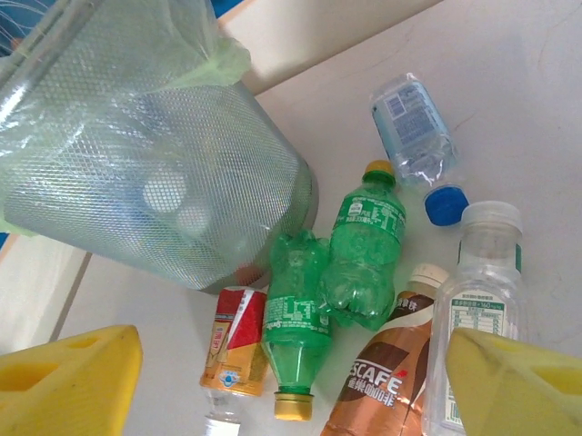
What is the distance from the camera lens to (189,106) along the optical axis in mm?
263

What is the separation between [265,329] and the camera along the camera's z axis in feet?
1.00

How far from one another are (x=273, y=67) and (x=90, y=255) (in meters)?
0.52

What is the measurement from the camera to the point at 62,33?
189 millimetres

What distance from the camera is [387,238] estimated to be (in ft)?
0.94

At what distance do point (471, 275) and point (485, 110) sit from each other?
0.20 m

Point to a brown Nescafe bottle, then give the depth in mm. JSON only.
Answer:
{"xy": [382, 376], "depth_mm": 230}

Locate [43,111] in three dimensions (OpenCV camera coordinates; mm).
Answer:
(-136, -59, 196)

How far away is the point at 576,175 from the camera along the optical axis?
0.893 ft

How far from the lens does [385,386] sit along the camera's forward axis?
8.92 inches

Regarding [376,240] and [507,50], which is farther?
[507,50]

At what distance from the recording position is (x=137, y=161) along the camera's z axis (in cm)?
25.0

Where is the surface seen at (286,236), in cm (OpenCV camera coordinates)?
(-0.2, 1.8, 35.1)

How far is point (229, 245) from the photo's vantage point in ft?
1.11

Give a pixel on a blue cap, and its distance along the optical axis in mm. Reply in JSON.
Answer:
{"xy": [446, 206], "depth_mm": 285}

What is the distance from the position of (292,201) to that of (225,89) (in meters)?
0.13

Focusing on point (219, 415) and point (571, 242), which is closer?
point (571, 242)

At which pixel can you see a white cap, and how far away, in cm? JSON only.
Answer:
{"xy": [492, 215], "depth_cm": 25.2}

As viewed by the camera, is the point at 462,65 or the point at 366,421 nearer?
the point at 366,421

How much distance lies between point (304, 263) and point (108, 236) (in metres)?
0.17
